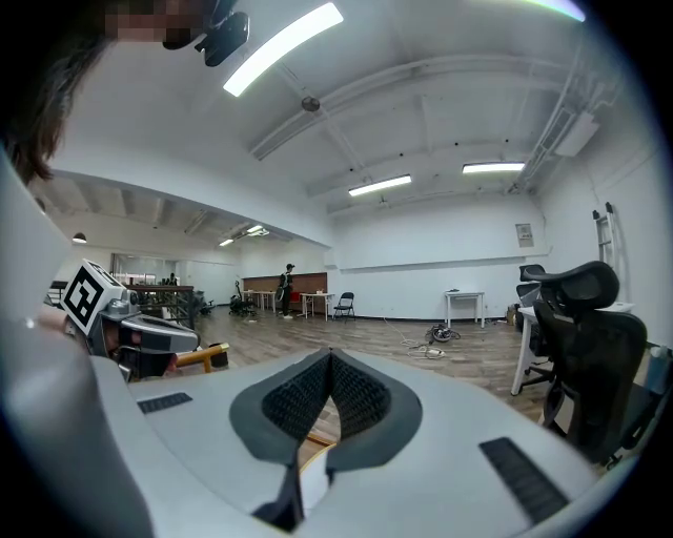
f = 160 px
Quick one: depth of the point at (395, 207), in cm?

approximately 392.4 cm

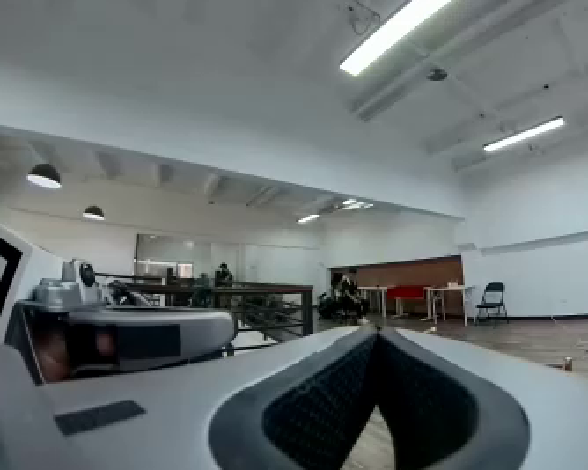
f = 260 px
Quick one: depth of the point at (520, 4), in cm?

approximately 135.6 cm

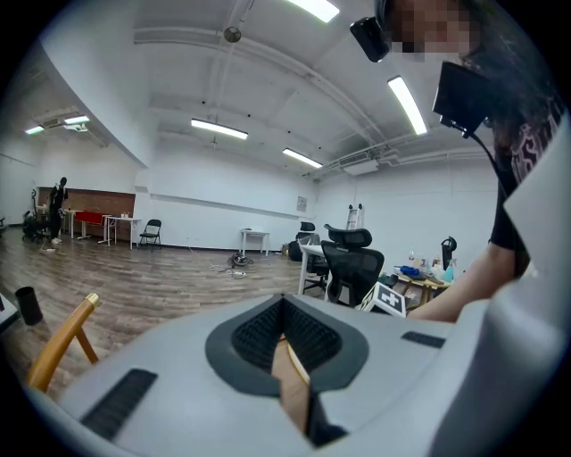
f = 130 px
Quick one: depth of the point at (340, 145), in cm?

approximately 324.6 cm

